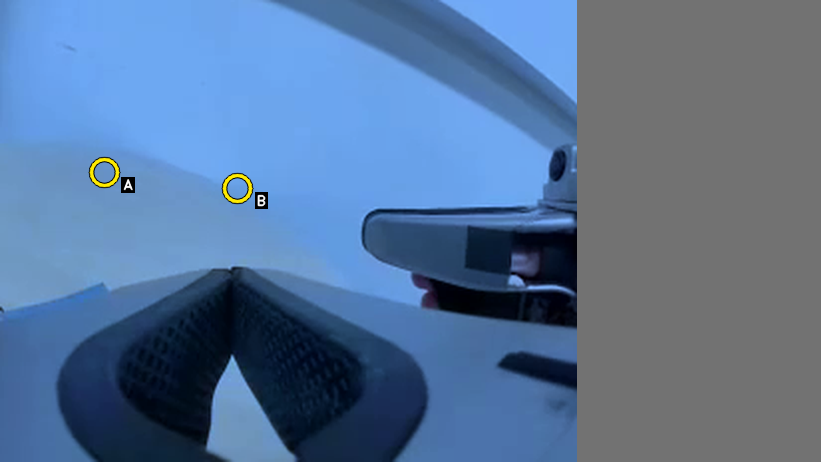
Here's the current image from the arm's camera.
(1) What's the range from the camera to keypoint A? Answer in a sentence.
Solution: The depth of keypoint A is 716 millimetres.
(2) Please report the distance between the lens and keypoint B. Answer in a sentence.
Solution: In this image, the depth of keypoint B is roughly 1017 millimetres.
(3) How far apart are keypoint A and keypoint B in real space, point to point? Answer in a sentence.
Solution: The vector from keypoint A to keypoint B has a length of 445 millimetres.
